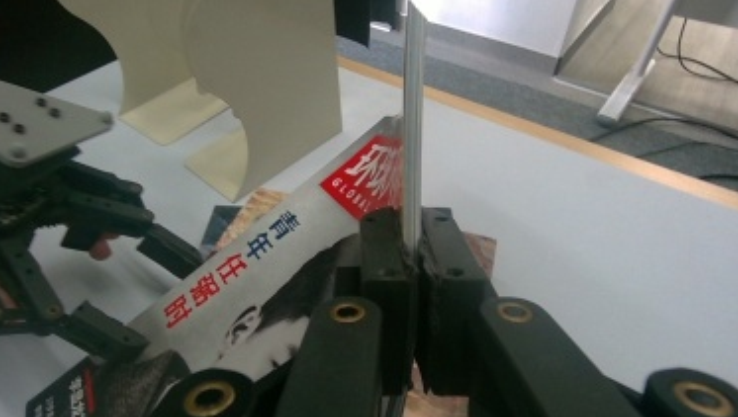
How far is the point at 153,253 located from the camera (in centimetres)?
27.8

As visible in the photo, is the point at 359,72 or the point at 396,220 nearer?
the point at 396,220

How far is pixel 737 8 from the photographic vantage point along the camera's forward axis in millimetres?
1405

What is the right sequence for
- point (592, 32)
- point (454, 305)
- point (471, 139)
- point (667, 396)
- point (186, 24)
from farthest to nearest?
point (592, 32) → point (471, 139) → point (186, 24) → point (454, 305) → point (667, 396)

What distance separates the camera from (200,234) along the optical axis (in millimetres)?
349

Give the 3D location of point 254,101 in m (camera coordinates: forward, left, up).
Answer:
(0.336, 0.090, 0.083)

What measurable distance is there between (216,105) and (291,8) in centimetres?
19.2

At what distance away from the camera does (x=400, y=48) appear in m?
1.91

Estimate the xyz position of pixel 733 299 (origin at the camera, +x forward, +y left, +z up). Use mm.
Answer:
(298, -253, -63)

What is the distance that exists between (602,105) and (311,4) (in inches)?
61.20

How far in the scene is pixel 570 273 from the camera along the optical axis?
1.034 ft

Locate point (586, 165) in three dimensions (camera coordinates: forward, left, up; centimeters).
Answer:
(39.9, -20.1, 4.0)

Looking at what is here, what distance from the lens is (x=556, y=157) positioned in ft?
1.33

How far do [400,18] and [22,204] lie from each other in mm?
1976

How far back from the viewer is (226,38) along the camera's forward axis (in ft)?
0.96

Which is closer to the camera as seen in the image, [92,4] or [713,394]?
[713,394]

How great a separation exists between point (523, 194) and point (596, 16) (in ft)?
6.27

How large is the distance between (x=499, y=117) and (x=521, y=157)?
0.09m

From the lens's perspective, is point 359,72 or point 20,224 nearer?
point 20,224

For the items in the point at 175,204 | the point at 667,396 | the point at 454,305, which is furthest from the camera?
the point at 175,204

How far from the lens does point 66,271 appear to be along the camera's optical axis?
1.068 feet

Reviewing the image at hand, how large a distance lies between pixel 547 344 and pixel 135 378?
219mm

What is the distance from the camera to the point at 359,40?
1546 mm
